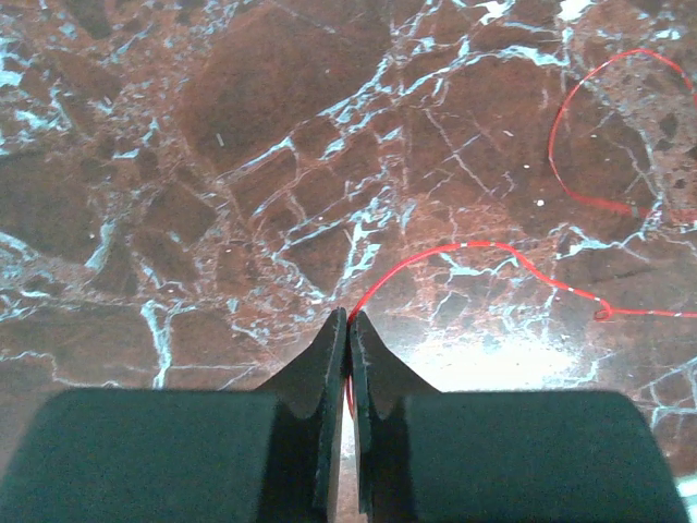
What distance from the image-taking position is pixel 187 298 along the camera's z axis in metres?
0.254

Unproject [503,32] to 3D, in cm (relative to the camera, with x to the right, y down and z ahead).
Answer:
(9.4, -14.1, 25.8)

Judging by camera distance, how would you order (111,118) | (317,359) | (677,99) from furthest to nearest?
(677,99)
(111,118)
(317,359)

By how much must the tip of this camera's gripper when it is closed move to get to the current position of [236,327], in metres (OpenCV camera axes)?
(-0.062, 0.021, 0.108)

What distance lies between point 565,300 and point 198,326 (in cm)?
23.3

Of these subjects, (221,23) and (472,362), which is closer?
(221,23)

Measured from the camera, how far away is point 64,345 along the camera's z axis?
249 millimetres

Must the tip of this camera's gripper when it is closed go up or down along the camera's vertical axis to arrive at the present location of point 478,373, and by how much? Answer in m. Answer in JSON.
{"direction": "down", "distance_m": 0.053}

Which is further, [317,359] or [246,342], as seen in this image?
[246,342]

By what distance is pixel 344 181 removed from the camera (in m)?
0.257

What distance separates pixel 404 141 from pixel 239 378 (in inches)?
6.94

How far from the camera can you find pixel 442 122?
0.259m

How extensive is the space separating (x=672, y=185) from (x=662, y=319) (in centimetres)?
8.9

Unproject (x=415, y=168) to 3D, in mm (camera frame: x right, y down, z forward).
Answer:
(40, -58, 260)

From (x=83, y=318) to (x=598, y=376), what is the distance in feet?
1.076

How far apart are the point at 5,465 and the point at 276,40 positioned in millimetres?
298

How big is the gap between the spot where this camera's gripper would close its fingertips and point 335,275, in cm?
11.2

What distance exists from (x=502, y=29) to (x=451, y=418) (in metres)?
0.286

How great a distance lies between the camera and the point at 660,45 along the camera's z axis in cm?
26.8

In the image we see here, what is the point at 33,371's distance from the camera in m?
0.249

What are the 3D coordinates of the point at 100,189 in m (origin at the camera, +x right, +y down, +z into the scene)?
(-0.144, -0.043, 0.244)

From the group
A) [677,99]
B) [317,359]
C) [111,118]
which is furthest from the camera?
[677,99]

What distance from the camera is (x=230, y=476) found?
0.030 m

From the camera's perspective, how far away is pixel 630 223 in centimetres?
27.6

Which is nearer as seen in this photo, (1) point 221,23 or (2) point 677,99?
(1) point 221,23

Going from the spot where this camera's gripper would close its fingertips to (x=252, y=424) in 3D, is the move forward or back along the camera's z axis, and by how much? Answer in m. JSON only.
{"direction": "back", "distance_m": 0.117}

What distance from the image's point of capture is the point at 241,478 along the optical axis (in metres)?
0.030
